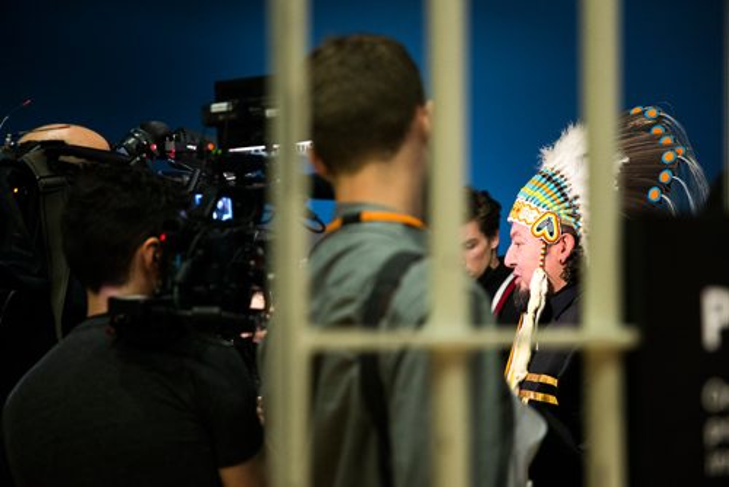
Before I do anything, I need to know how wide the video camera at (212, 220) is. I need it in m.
0.3
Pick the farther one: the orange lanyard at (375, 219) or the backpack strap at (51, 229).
backpack strap
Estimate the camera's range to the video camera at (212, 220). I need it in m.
2.0
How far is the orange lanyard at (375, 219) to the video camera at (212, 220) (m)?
0.5
